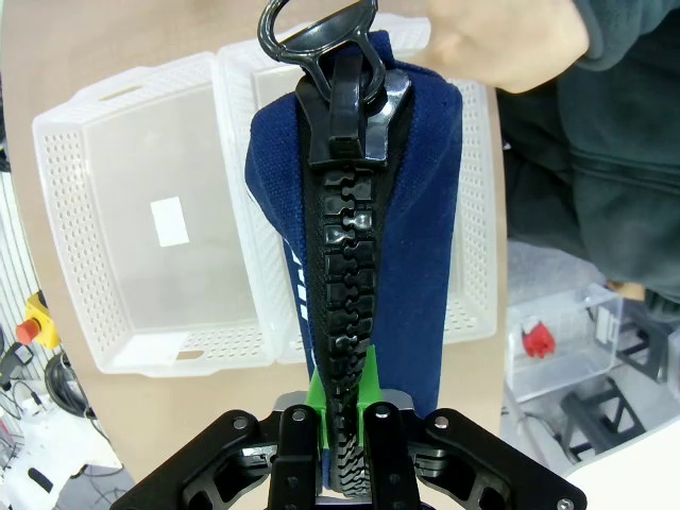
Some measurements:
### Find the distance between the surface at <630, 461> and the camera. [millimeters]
512 millimeters

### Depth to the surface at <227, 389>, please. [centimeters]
45.2 centimeters

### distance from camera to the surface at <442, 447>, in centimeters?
9.2 centimeters

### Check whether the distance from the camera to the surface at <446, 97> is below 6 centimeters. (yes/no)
no

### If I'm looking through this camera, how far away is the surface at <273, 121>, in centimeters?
10.1 centimeters

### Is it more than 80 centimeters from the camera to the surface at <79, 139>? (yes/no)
no

